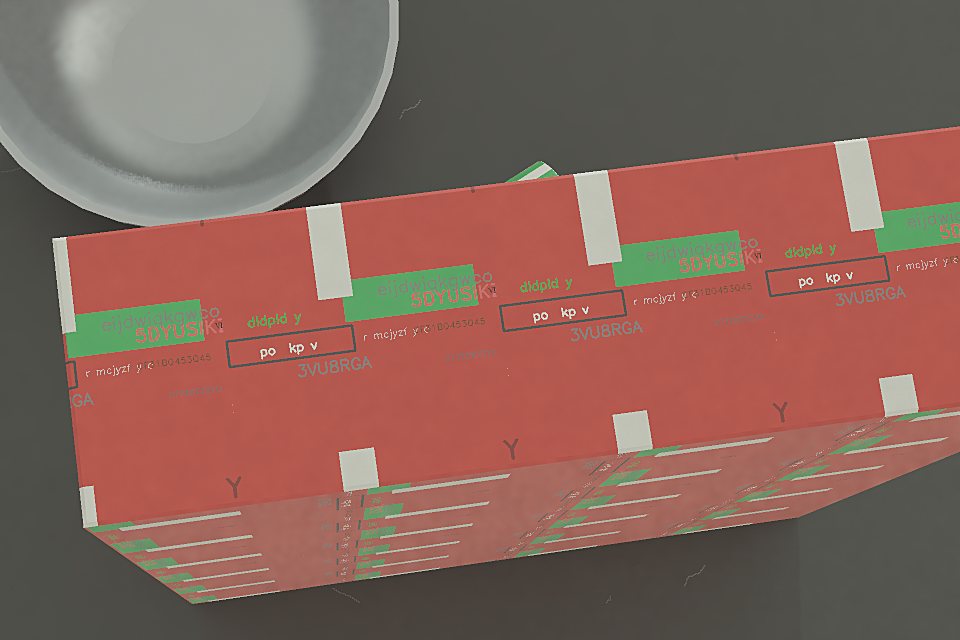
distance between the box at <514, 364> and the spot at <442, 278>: 0.9 inches
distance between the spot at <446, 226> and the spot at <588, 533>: 8.8 inches
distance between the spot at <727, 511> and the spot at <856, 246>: 8.1 inches
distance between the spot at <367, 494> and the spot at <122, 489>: 1.9 inches
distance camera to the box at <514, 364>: 14.7 inches
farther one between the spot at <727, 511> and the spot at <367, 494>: the spot at <727, 511>
